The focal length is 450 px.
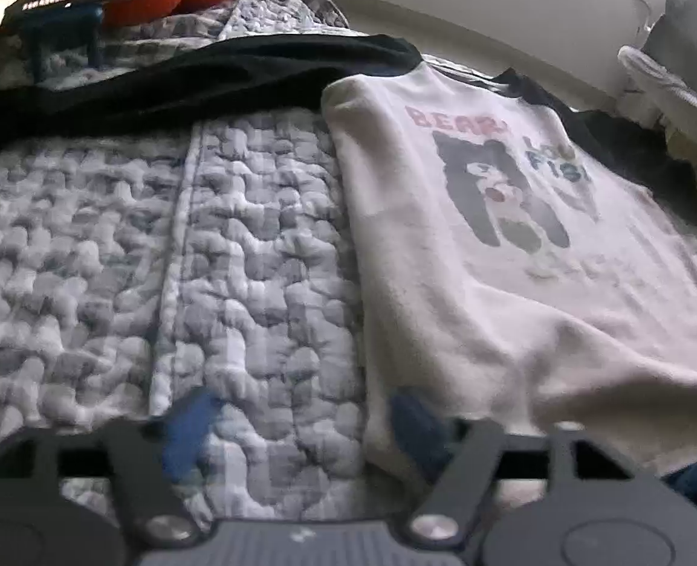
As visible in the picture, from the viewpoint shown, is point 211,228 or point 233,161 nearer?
point 211,228

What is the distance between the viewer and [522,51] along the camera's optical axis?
2.024 metres

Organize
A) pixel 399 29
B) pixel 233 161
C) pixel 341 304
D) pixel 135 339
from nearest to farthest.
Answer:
1. pixel 135 339
2. pixel 341 304
3. pixel 233 161
4. pixel 399 29

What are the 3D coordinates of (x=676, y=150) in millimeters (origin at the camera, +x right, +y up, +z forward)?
(1799, 711, 1887)

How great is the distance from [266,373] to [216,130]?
0.575 feet

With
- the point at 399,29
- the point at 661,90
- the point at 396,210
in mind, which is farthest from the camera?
the point at 399,29

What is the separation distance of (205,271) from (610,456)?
0.175 m

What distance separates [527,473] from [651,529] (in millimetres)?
35

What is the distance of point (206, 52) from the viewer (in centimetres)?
32.1

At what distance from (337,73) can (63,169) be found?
20.4 centimetres

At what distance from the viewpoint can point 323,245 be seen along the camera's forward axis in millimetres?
223

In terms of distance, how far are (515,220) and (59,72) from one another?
1.273 feet

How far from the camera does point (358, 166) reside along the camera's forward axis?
0.835 feet

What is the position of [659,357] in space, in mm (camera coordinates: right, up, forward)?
(212, -49, 248)

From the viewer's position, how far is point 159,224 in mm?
222

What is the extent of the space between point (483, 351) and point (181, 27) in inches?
16.53

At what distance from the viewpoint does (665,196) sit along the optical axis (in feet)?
1.341

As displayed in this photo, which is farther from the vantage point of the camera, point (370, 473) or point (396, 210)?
point (396, 210)

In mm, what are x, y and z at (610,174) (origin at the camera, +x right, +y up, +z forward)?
(273, 110, 400)

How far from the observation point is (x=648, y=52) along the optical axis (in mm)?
1351

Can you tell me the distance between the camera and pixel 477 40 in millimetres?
1996

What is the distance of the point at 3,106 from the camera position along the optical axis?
0.722 ft
